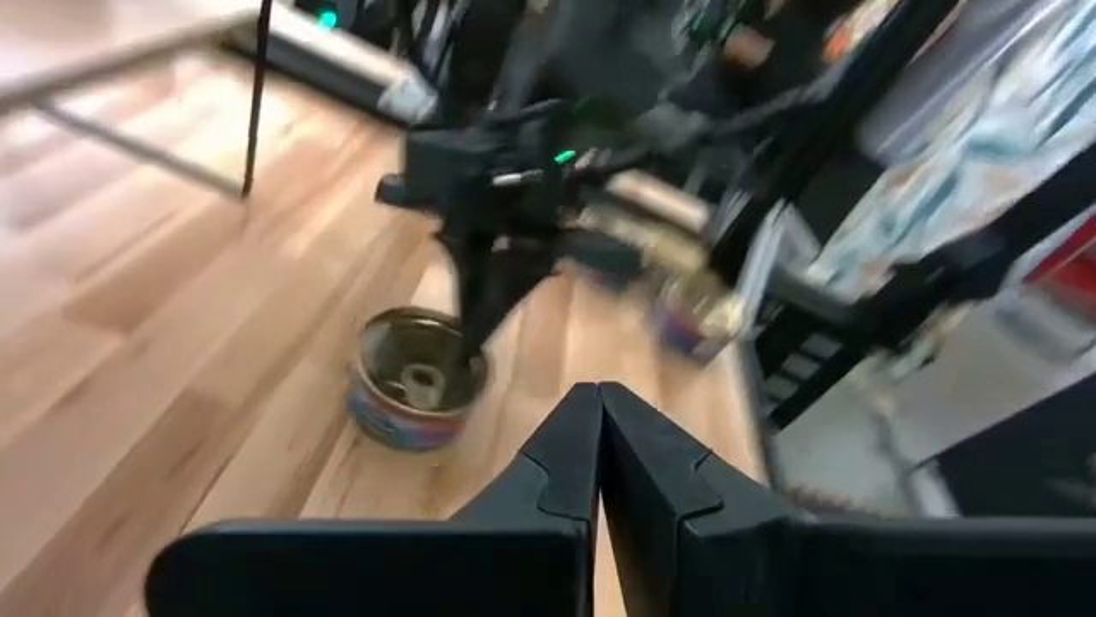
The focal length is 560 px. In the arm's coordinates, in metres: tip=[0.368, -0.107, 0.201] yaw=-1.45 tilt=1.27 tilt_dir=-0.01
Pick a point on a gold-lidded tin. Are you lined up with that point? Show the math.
Gold-lidded tin: at (416, 391)
Spot straight below the gripper: below the picture
Offset right in the picture ≈ -0.020 m
Offset up in the picture ≈ 0.160 m
Picture right, in the arm's axes = (cos(yaw), sin(yaw)) = (cos(-1.45), sin(-1.45)) = (0.121, -0.993)
Picture up, in the arm's axes = (-sin(yaw), cos(yaw)) = (0.993, 0.121)
Move = offset right · picture right + offset up · picture up = -0.020 · (0.121, -0.993) + 0.160 · (0.993, 0.121) = (0.156, 0.039) m
Target = tip + move = (0.368, -0.107) + (0.156, 0.039) = (0.524, -0.068) m
Distance to move = √(0.156² + 0.039²) = 0.161 m
Lined up (within 0.02 m)? 0.161 ≥ 0.02, so no
